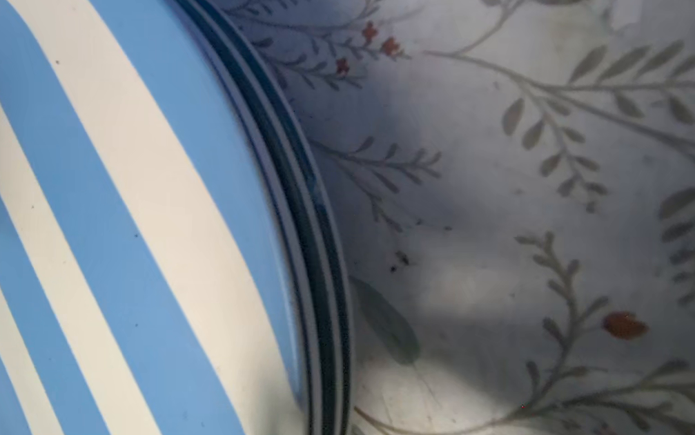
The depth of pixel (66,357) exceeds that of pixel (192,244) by 1.7 in.
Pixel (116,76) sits 4.0 in from the camera.
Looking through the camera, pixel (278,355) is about 3.5 in away.
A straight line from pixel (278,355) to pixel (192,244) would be 1.2 in long.
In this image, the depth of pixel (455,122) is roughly 4.3 in.
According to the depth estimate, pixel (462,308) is 4.6 in from the camera.
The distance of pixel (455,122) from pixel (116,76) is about 3.1 in.
